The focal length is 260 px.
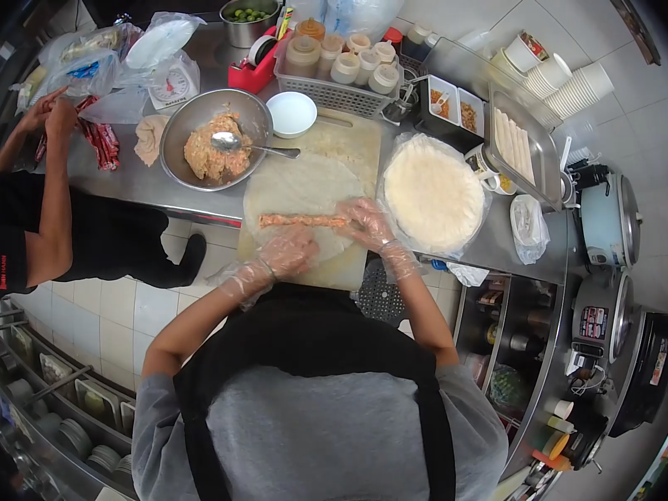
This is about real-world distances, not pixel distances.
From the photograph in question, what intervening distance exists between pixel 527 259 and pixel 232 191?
0.812 m

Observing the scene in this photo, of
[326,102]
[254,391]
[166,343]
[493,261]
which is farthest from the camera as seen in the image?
[493,261]

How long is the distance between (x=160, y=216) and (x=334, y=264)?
26.28 inches

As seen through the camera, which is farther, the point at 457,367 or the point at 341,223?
the point at 341,223

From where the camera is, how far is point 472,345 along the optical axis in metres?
1.399

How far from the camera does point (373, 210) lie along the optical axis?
46.9 centimetres

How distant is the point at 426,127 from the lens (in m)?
0.572

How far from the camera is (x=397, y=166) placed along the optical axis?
528 mm

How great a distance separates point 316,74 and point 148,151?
0.407 m

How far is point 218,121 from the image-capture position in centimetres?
44.6

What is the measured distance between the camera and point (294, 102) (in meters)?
0.459

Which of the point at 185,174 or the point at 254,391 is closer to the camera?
the point at 254,391

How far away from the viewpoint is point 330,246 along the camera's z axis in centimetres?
49.8

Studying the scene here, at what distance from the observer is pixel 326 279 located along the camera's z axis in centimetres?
51.0

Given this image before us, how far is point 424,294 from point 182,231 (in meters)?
1.268

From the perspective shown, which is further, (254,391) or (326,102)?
(326,102)

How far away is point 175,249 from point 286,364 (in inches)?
47.87

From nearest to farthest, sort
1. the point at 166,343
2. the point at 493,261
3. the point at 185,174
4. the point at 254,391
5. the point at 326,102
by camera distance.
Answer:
the point at 254,391, the point at 166,343, the point at 185,174, the point at 326,102, the point at 493,261

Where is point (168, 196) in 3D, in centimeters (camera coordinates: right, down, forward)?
(-35.6, -11.9, 46.2)

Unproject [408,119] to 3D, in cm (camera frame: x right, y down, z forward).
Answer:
(19.0, -33.6, 57.9)

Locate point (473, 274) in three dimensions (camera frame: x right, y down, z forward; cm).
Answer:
(62.1, 10.4, 102.3)

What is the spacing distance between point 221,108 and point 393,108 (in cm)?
38.9

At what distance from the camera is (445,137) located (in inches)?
22.67
